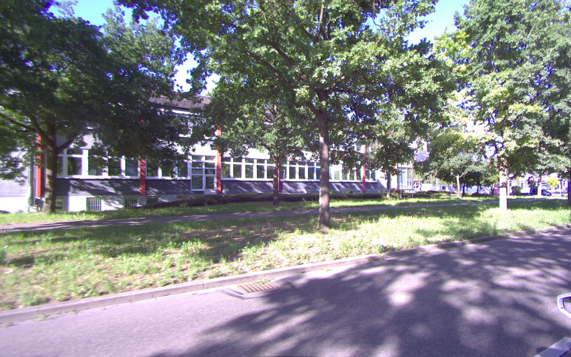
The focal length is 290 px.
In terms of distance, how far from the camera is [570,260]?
5921mm

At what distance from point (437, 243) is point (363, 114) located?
7.29m

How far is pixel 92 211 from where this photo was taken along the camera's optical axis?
1249 centimetres

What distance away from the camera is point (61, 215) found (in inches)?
459

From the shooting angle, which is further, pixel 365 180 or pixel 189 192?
pixel 365 180

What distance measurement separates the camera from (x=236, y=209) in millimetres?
15216

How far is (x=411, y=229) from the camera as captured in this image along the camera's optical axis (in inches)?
342

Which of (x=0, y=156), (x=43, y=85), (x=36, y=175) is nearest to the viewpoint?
(x=43, y=85)

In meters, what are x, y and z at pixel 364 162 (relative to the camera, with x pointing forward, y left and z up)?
(28.89, -7.54, 1.70)

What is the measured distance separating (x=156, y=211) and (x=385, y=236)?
10.3 meters

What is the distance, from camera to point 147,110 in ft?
47.2

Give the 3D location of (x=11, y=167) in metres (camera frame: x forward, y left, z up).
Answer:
(15.56, 14.68, 0.70)

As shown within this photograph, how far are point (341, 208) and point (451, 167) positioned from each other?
24.4 m

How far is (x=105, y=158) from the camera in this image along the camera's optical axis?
716 inches

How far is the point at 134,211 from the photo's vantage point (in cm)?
1319

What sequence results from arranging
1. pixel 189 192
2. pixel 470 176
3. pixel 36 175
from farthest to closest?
pixel 470 176, pixel 189 192, pixel 36 175

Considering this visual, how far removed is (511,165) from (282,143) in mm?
13509

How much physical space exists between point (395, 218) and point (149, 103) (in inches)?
483

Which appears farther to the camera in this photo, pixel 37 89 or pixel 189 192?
pixel 189 192

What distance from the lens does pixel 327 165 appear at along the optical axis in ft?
31.5

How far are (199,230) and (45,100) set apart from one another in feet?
22.0

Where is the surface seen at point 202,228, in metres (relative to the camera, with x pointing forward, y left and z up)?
(9.20, 2.68, -1.46)

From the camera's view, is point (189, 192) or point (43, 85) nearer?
point (43, 85)
